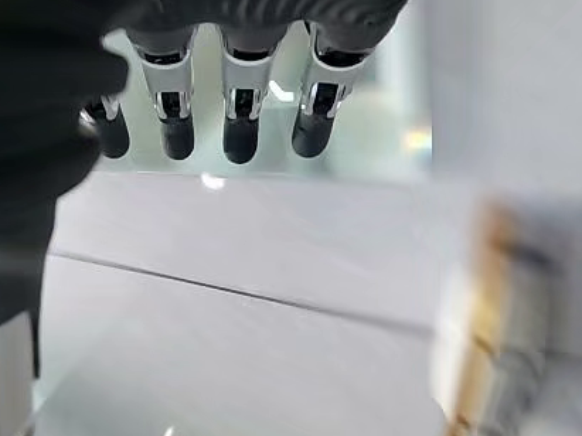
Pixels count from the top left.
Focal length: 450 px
Prompt: Identify whichever of point column 245, row 77 and point column 119, row 75 lies farther from the camera.
Response: point column 245, row 77

Prompt: Give me the depth of point column 527, row 96. (in centimeters)
Response: 40.9

Prompt: Given 20 cm, is point column 458, row 180 nearer the camera than that?
Response: No.

Prompt: Please identify which of point column 169, row 85 and point column 30, row 194 is nearest the camera.
Response: point column 30, row 194

Prompt: Estimate how far from the lens point column 286, row 14 is. (in centimeters)
Response: 8.5

